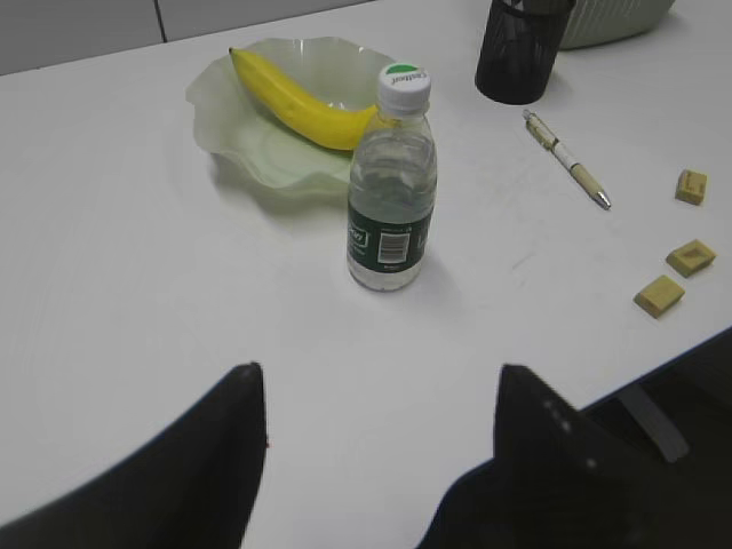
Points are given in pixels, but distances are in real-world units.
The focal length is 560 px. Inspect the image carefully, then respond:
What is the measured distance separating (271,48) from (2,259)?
305mm

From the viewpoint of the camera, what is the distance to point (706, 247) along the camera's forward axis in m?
0.466

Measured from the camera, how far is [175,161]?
20.57 inches

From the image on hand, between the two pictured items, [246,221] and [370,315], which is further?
[246,221]

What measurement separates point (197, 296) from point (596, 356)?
0.976 ft

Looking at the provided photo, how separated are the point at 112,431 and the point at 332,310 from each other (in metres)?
0.164

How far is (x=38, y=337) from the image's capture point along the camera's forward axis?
0.398m

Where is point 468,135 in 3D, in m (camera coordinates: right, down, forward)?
(0.103, -0.120, 0.569)

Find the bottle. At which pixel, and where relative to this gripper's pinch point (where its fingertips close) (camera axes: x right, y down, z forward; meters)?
(391, 195), offset (0.014, -0.070, 0.241)

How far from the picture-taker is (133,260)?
17.54 inches

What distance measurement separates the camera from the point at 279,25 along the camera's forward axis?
2.267 ft

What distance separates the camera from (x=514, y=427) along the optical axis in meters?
0.105

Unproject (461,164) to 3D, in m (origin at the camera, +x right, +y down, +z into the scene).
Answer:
(0.092, -0.087, 0.540)

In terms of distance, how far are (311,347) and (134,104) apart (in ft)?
1.121

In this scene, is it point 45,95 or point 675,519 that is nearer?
point 675,519

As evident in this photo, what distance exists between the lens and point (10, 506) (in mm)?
325

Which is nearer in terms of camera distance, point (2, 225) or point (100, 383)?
point (100, 383)

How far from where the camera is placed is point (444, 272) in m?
0.452
